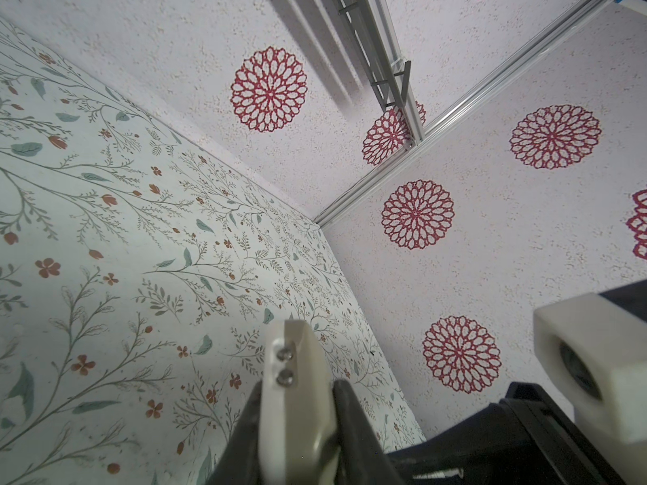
Depth-wise, which is further back, point 615,338 or point 453,390?
Point 453,390.
Say the depth of point 456,84.
784 mm.
Length of the straight line joining point 206,324 and point 453,390?
661 mm.
